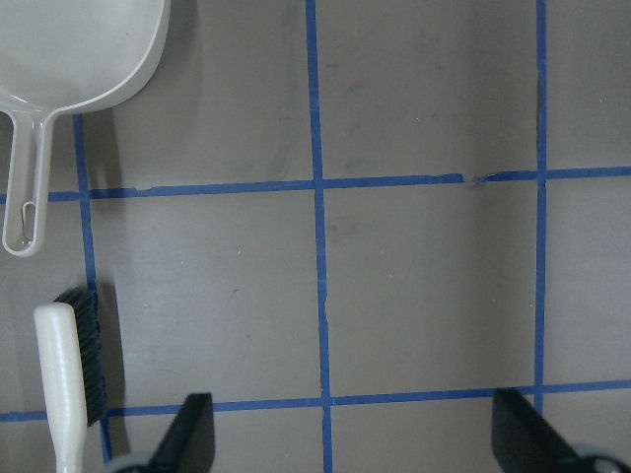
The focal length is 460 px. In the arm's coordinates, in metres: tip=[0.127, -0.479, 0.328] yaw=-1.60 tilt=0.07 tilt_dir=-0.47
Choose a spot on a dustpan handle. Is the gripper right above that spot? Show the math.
Dustpan handle: pixel (30, 169)
Going straight down, the gripper lands at: (322, 280)
Offset right in the image ≈ -0.254 m
Offset up in the image ≈ 0.113 m
Image right, in the arm's axes = (cos(yaw), sin(yaw)) = (cos(-1.60), sin(-1.60)) = (-0.029, -1.000)
Image up, in the arm's axes = (-sin(yaw), cos(yaw)) = (1.000, -0.029)
Move = offset right × image right + offset up × image up = -0.254 × (-0.029, -1.000) + 0.113 × (1.000, -0.029) = (0.120, 0.251) m
Goal = tip + move = (0.127, -0.479) + (0.120, 0.251) = (0.247, -0.228) m
Distance to move = √(0.120² + 0.251²) = 0.278 m
Lined up (within 0.02 m)? 0.278 ≥ 0.02, so no
